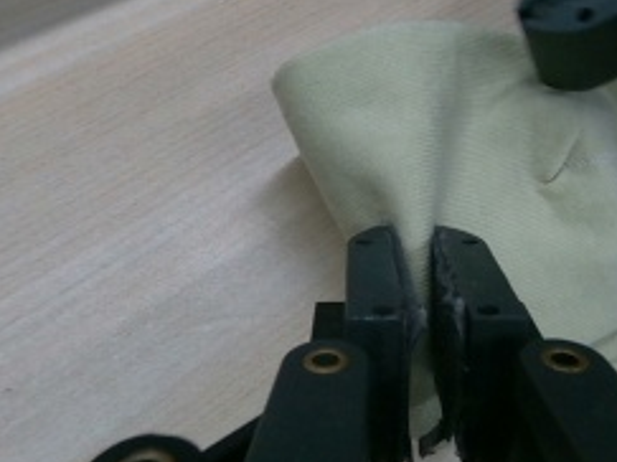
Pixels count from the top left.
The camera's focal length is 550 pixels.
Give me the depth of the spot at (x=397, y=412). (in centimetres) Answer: 7cm
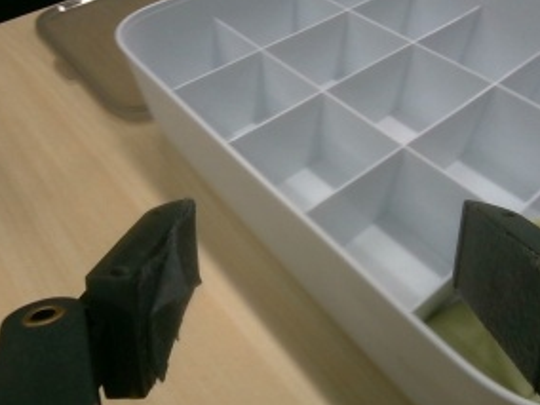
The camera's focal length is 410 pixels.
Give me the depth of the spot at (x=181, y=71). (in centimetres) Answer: 30cm
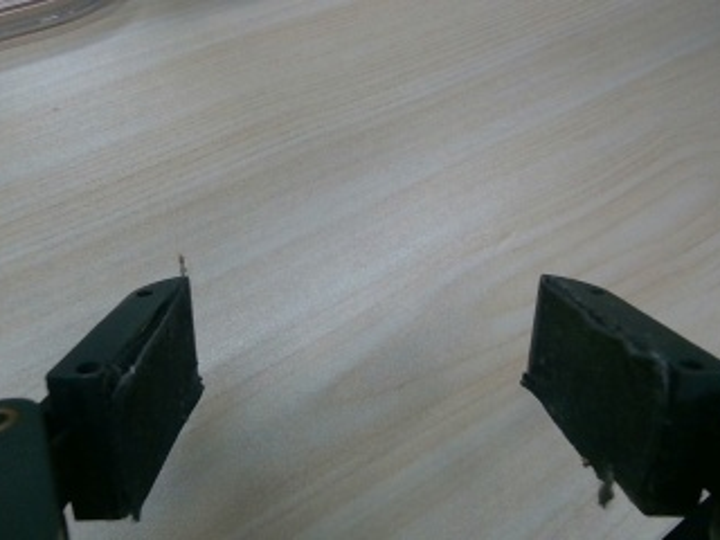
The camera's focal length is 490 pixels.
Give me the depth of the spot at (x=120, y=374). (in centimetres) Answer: 6cm
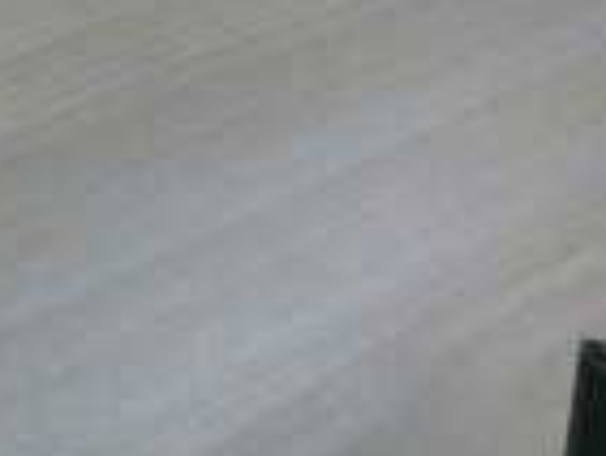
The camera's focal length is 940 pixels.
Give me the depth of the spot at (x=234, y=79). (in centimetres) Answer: 16cm
